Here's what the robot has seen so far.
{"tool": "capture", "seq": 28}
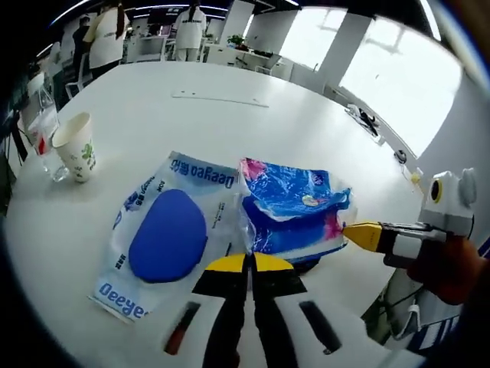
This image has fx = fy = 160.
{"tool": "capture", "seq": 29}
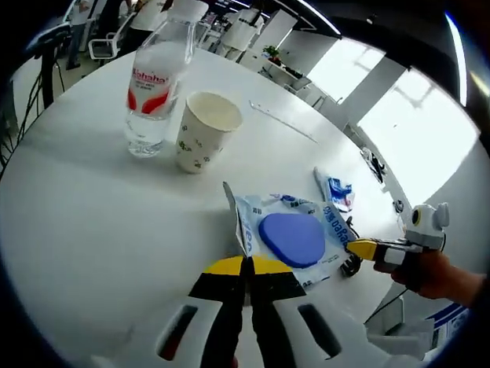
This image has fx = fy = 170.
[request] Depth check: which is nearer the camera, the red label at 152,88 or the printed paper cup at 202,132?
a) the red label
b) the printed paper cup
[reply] a)
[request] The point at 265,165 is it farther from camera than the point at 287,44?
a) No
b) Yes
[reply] a)
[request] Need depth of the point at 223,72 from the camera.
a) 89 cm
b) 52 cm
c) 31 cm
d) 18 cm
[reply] b)
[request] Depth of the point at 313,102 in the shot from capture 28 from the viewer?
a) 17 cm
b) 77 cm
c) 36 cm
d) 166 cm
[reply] b)
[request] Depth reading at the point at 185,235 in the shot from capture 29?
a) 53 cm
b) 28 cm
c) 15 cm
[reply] c)
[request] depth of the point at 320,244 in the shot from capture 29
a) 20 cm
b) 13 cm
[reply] a)
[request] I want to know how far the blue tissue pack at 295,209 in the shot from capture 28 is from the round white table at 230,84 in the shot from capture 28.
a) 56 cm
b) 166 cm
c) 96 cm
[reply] a)
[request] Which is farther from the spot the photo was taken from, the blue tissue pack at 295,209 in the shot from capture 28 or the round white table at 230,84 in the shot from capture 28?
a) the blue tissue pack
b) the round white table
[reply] b)
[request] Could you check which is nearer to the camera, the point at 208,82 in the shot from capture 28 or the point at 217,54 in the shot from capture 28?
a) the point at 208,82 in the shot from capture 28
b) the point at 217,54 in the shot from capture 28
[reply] a)
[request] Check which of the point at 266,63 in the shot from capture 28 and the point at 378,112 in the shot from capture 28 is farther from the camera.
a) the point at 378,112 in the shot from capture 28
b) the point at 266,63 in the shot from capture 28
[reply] b)
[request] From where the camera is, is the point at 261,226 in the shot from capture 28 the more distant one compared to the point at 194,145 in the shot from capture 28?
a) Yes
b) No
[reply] b)
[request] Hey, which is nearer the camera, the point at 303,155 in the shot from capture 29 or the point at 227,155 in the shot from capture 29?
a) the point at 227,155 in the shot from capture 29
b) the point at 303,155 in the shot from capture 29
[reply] a)
